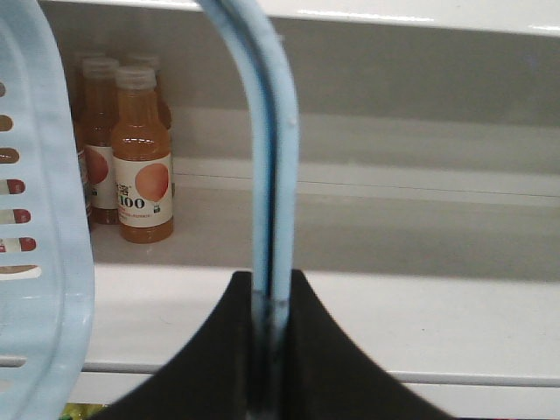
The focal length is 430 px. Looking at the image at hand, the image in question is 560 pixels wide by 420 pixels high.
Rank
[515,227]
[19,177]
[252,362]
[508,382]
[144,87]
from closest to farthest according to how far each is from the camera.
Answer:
[252,362], [19,177], [508,382], [144,87], [515,227]

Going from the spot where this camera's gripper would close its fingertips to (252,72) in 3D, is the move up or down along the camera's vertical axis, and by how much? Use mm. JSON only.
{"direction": "up", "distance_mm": 54}

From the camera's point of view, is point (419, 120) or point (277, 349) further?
point (419, 120)

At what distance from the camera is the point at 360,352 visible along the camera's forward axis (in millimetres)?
76

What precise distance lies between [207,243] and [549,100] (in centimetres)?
49.9

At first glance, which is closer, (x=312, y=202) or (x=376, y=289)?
(x=376, y=289)

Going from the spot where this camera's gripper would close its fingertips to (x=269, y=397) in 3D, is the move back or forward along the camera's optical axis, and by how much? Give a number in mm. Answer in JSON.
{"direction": "back", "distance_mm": 24}

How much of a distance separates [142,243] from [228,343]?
0.446 m

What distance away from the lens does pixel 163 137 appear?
0.468m

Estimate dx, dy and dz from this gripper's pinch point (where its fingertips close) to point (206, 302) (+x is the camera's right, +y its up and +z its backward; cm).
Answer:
(-6.2, -7.9, -30.2)

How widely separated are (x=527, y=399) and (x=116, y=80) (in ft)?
1.545

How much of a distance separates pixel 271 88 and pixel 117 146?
40.0cm

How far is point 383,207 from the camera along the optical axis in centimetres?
61.6

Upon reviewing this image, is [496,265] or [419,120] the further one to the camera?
[419,120]

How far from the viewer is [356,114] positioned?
611mm

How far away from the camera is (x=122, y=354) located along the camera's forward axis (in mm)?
351

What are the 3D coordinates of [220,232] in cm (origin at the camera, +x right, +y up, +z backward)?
(-6.2, -5.2, -53.6)

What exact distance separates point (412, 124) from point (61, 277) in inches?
20.41

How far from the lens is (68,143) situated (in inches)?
7.97

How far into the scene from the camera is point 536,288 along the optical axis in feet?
1.547

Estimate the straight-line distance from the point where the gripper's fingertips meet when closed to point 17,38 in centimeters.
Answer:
14.4

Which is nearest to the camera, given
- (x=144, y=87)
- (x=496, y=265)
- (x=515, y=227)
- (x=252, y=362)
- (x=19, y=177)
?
(x=252, y=362)

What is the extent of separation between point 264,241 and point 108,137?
435mm

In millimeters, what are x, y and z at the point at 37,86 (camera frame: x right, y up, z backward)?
(-102, 46, -192)

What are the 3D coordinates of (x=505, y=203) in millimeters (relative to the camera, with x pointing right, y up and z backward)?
(352, -19, -651)

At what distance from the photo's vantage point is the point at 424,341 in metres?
0.387

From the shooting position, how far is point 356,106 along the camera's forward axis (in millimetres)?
607
